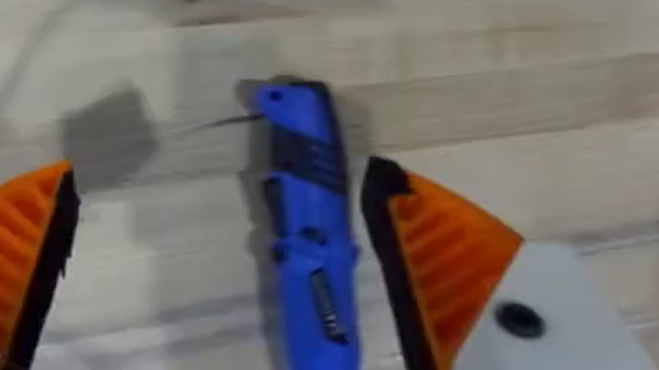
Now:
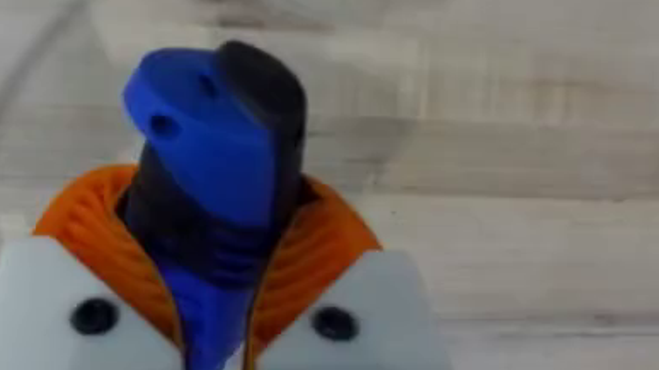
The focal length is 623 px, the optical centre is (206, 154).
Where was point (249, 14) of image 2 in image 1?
[225, 10]
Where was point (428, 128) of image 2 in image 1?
[402, 89]
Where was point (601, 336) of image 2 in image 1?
[587, 253]
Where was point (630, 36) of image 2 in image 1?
out of view
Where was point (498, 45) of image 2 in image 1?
[452, 4]
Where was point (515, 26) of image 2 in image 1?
out of view
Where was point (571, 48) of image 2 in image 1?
out of view
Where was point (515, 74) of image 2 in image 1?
[471, 28]
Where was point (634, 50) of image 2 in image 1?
out of view
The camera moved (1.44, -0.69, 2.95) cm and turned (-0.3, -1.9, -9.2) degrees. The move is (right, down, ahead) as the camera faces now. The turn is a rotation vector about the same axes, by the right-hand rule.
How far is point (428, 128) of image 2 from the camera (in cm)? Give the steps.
Match in image 1: (402, 89)
Lens distortion: small
Corrected for the turn = (402, 89) rotated by (0.3, 1.9, 9.2) degrees = (433, 119)
Shift in y = 119 - 128 = -9 px, too small to triangulate
Estimated depth ~ 36.9 cm
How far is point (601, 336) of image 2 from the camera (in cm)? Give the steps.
Match in image 1: (587, 253)
Lens distortion: small
Corrected for the turn = (587, 253) rotated by (0.3, 1.9, 9.2) degrees = (594, 314)
Shift in y = 314 - 336 = -22 px
Pixels from centre = 314 - 154 = 160 px
Depth = (focal length * move down - pixels from centre * move ahead) / shift = (623 * (-0.69) - 160 * 2.95) / (-22) = (-429.87 - 472) / (-22) = -901.87 / (-22) = 41.0 cm
